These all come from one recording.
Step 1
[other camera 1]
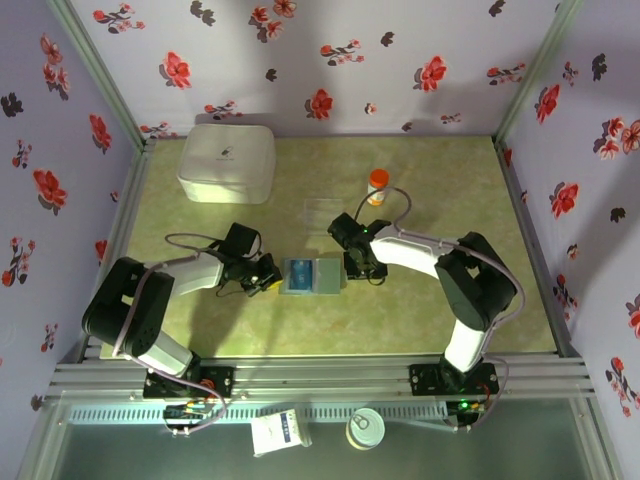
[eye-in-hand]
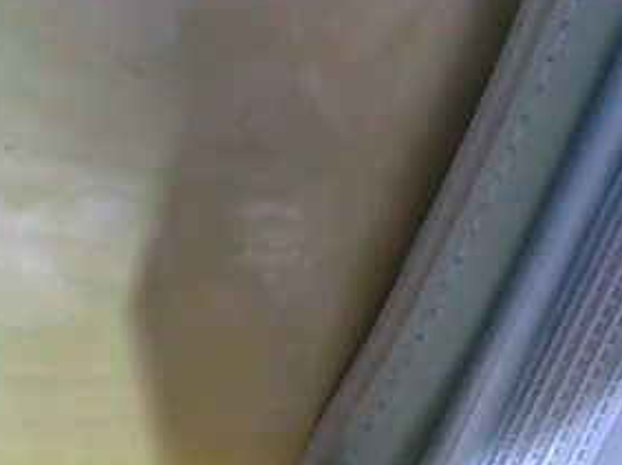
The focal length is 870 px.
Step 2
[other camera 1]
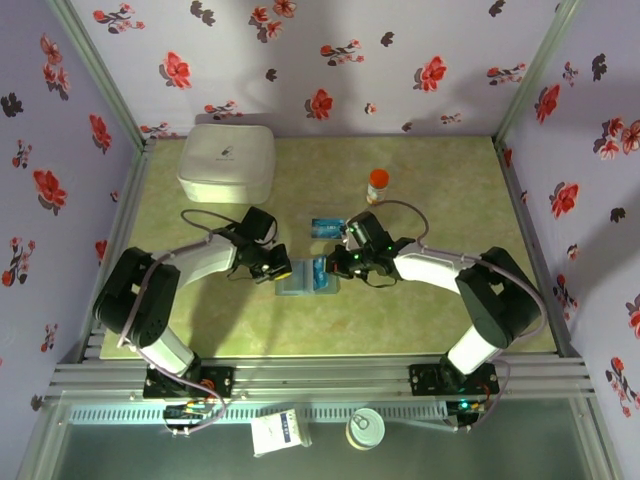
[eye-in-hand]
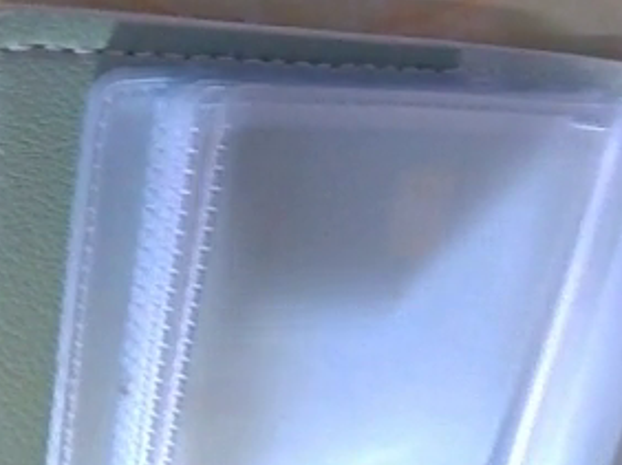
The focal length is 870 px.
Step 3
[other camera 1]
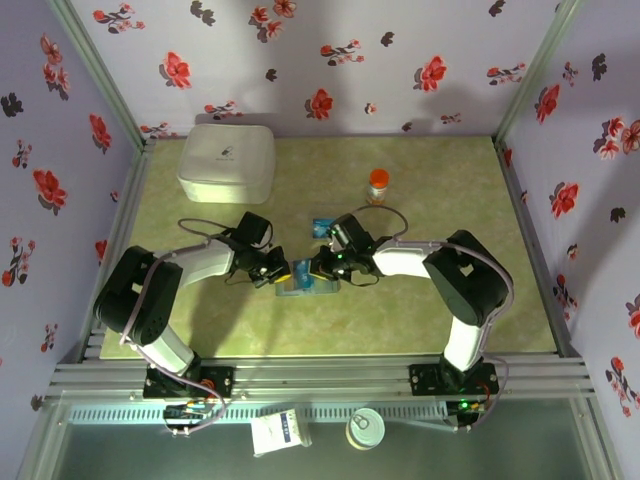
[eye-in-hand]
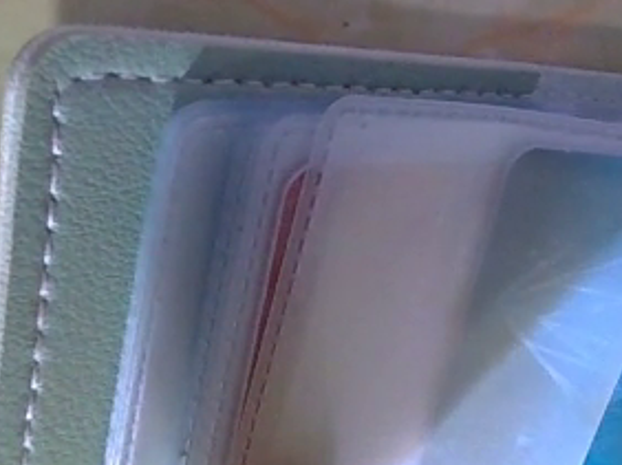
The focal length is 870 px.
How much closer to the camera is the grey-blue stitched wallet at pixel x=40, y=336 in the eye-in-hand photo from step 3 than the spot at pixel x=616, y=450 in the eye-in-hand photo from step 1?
35 millimetres
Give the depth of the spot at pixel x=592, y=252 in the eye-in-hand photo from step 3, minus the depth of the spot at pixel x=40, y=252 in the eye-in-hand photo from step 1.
35 millimetres
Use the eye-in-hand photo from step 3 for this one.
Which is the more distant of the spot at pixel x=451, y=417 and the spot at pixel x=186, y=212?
the spot at pixel x=451, y=417
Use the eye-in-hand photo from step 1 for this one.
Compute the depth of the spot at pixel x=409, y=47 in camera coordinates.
about 77 millimetres
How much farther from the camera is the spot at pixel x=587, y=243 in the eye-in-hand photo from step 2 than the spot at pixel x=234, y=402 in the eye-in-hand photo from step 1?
39 millimetres
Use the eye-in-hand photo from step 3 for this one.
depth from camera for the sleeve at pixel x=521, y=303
about 98 millimetres
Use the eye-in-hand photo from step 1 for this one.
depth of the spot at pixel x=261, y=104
about 70 millimetres
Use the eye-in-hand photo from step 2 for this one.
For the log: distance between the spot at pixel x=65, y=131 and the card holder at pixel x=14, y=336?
about 22 millimetres
